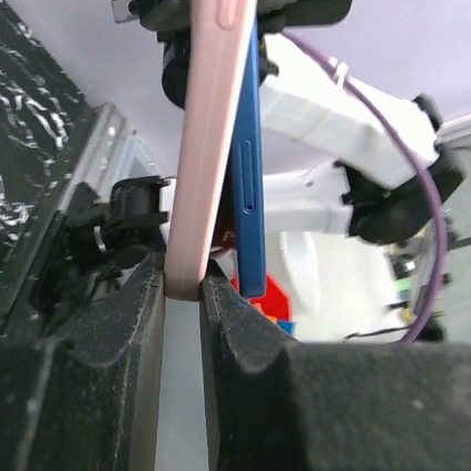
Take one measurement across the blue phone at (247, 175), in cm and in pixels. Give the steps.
Physical span ≈ 6.8 cm
Edges: (243, 76), (252, 298)
Span in the image = √((252 − 243)² + (298 − 76)²) = 222 px
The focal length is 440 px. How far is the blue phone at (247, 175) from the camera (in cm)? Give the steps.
Distance = focal length × physical span ÷ span in the image = 440 × 6.8 ÷ 222 = 13.5 cm
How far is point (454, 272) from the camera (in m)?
2.471
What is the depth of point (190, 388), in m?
0.682
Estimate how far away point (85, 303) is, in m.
0.531
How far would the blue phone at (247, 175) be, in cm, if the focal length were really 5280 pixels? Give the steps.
Distance = focal length × physical span ÷ span in the image = 5280 × 6.8 ÷ 222 = 161.7 cm
